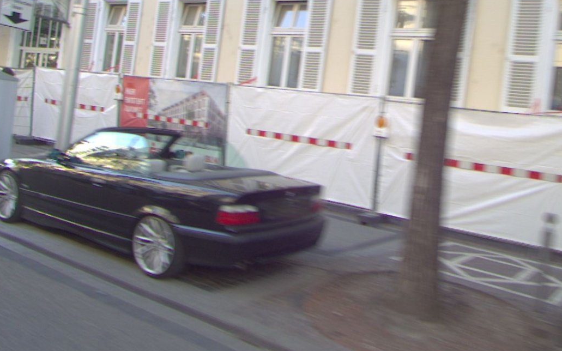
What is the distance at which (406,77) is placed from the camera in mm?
9504

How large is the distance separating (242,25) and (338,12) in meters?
2.48

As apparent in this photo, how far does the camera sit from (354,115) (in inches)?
349

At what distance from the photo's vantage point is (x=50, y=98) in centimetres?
1474

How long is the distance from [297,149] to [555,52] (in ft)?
15.2

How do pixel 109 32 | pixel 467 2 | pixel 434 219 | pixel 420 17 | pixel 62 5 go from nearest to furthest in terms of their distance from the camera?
1. pixel 467 2
2. pixel 434 219
3. pixel 420 17
4. pixel 109 32
5. pixel 62 5

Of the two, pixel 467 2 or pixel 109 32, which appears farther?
pixel 109 32

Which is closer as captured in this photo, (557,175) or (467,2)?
(467,2)

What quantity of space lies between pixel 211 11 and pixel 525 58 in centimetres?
721

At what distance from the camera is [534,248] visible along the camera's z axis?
747 centimetres

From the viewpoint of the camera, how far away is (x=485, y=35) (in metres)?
8.34

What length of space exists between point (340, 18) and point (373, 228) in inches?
162

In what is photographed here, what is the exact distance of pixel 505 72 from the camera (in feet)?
26.7

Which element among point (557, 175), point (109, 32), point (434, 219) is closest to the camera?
point (434, 219)

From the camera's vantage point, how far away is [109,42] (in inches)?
602

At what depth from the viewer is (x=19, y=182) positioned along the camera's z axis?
269 inches

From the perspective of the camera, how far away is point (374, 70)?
9.64 meters

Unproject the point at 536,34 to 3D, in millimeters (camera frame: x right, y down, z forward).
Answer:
(3954, -2105, 7781)

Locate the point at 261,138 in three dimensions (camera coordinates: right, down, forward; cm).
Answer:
(-34, -68, 1024)

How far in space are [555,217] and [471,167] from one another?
2948mm

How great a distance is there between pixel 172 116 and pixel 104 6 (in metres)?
5.10

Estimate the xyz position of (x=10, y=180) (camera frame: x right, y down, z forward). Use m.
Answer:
(-3.16, 0.03, 6.95)

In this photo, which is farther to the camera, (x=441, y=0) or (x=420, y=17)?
(x=420, y=17)
